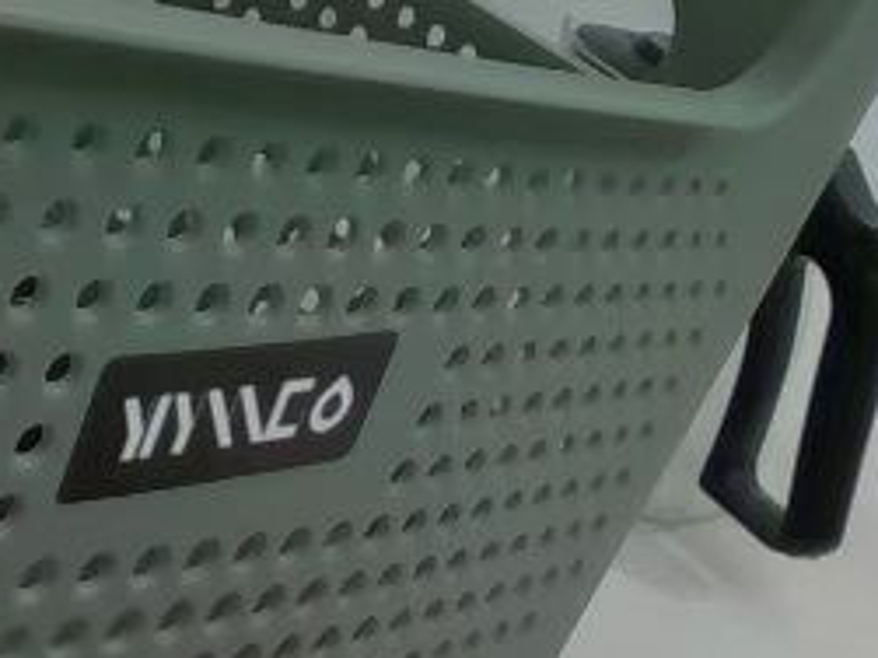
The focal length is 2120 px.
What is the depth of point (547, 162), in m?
0.31
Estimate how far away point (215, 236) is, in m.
0.27
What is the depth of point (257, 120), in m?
0.26
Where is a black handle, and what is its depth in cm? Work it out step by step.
Pixel: (851, 243)
Edges: (762, 539), (864, 179)
Size in the image = √((864 - 762)² + (539 - 179)²) = 374 px
True size ≈ 10.1 cm
Distance = focal length · true size / size in the image = 2120 · 10.1 / 374 = 57.3 cm
